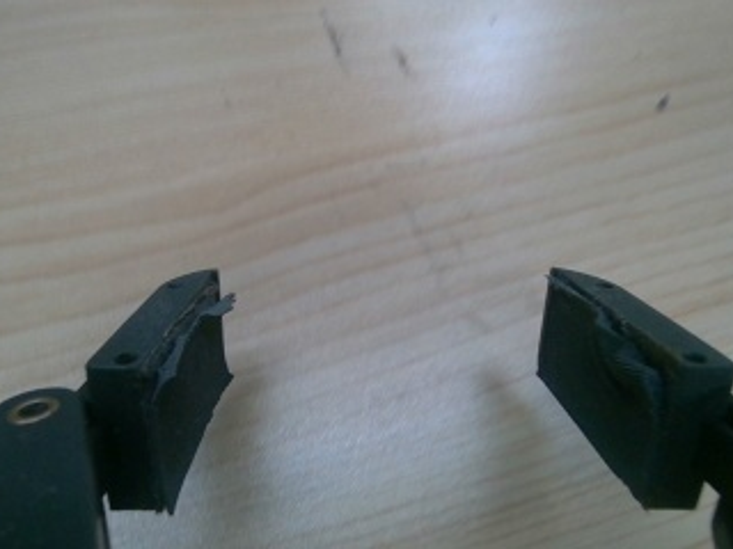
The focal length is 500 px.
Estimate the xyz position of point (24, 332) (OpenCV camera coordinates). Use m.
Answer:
(-0.084, 0.014, 0.116)

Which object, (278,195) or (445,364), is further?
(278,195)

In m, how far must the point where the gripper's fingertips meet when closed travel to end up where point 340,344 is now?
0.014

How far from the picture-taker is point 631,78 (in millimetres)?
179

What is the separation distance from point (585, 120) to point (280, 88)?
0.332ft

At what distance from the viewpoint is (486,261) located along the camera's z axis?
136mm

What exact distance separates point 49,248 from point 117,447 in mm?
87

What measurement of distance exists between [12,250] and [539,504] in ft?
0.474

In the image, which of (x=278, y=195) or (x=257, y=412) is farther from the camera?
(x=278, y=195)

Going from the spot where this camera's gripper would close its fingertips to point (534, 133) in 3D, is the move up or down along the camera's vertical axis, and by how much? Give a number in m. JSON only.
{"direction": "up", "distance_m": 0.052}

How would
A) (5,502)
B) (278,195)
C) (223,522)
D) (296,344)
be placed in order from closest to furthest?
1. (5,502)
2. (223,522)
3. (296,344)
4. (278,195)

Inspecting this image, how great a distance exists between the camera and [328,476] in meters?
0.105

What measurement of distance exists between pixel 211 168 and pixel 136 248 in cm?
3.4

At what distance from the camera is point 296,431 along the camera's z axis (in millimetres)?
110

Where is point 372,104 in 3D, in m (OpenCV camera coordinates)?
(0.002, -0.057, 0.165)

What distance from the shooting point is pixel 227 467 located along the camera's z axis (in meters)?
0.105

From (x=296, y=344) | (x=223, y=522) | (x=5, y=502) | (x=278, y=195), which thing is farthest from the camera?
(x=278, y=195)

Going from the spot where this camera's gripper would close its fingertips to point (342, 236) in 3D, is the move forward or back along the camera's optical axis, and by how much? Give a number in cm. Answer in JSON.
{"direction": "forward", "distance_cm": 2.3}

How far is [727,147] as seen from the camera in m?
0.163

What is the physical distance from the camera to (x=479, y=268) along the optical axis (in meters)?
0.135

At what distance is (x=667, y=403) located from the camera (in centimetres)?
7.0

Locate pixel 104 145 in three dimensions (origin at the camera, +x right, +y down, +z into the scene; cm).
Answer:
(-8.2, -4.0, 14.9)

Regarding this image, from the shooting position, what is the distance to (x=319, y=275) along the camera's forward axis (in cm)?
13.0

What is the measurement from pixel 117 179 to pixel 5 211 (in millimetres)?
32

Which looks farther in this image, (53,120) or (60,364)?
(53,120)

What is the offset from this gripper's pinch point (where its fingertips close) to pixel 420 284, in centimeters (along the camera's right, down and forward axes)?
(1.2, -0.5, 1.7)

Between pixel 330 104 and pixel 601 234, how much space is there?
9.2cm
